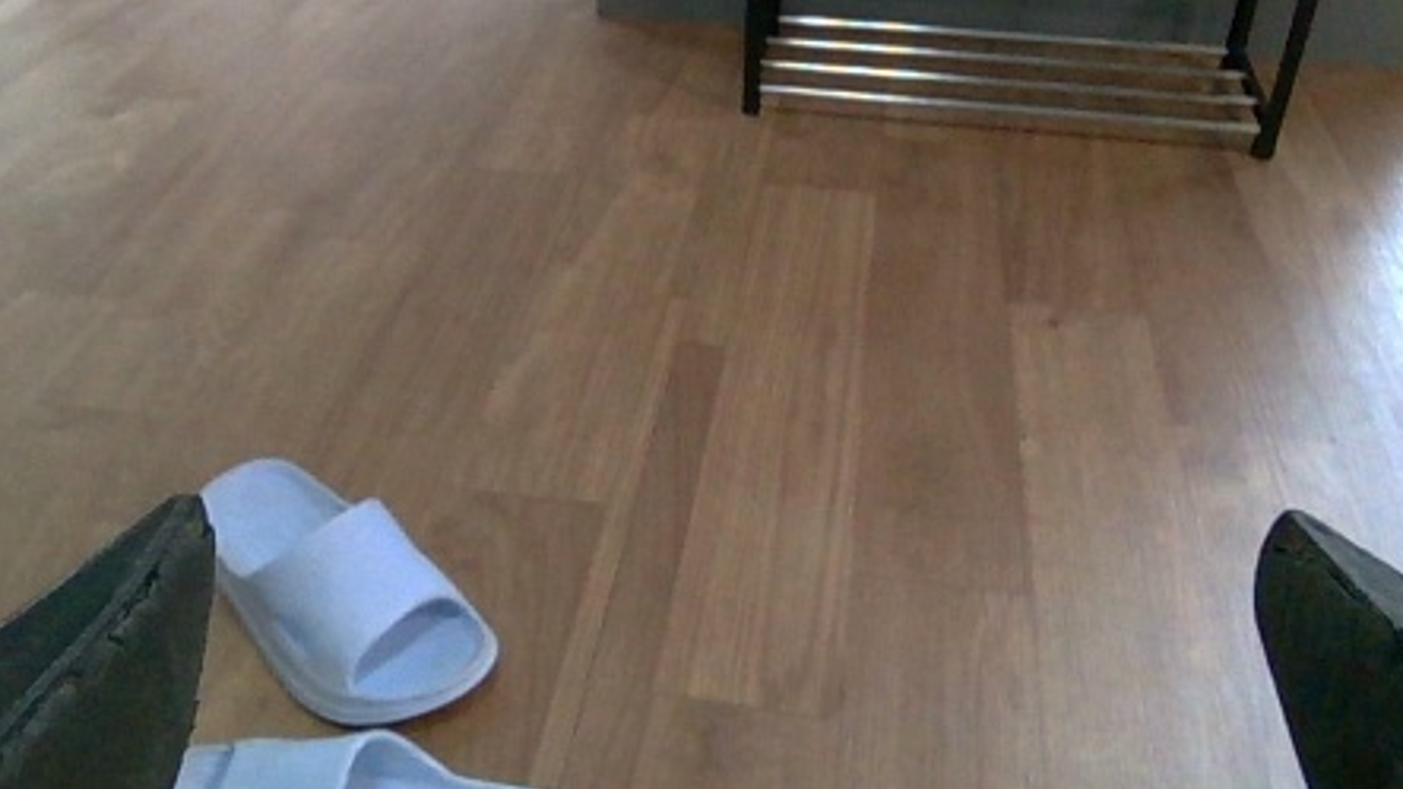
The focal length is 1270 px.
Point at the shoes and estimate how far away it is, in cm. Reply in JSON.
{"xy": [353, 587], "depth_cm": 67.7}
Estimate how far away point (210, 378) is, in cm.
92.8
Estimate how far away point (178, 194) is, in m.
1.15
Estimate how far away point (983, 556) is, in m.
0.77
